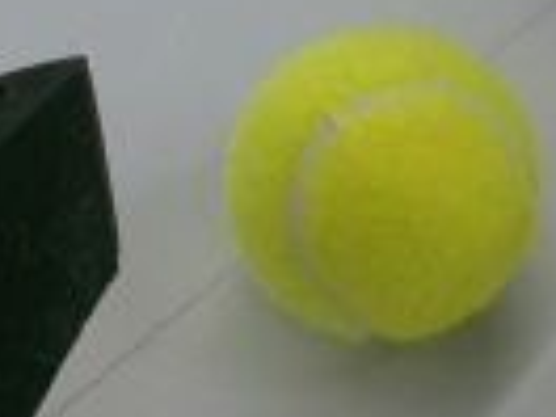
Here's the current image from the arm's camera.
How far does the camera sit from the spot at pixel 174,250, in millimetres?
~229 mm
Which is nearer in depth, the spot at pixel 90,376 or the spot at pixel 431,166?
the spot at pixel 431,166
Between the spot at pixel 473,153 and the spot at pixel 376,414, what's the distance, in millimetres?
~65 mm
Roughly how far is the spot at pixel 431,166 from the spot at pixel 174,250 in the actual scene, in millimetres?
~83 mm
